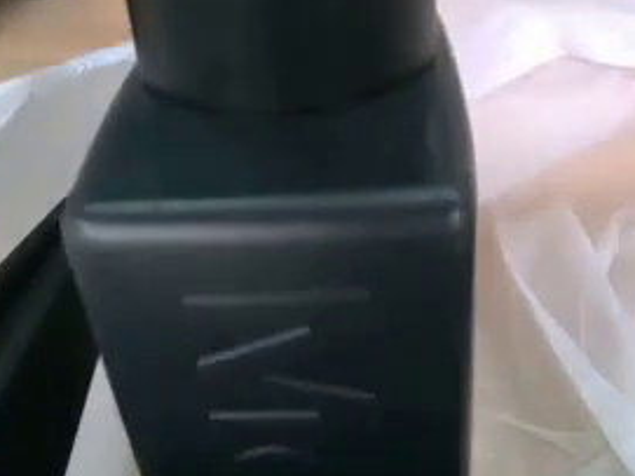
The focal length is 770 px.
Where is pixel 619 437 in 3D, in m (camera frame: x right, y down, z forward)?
(0.065, 0.043, 0.158)

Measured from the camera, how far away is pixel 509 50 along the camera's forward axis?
0.187 m

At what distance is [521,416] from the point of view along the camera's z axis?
0.541 ft

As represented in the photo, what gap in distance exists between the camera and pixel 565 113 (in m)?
0.196

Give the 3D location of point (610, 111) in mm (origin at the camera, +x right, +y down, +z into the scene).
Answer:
(79, -34, 198)

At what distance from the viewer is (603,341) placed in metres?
0.175

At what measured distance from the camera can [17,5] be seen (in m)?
0.449

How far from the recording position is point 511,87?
190mm

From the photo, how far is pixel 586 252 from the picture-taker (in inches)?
7.53

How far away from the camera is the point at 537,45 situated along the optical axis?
7.42 inches

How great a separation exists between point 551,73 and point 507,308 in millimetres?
62

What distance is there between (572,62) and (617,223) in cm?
4.5

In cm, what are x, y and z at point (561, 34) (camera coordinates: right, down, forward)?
(6.3, -5.2, 18.8)

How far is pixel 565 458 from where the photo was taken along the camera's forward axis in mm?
157
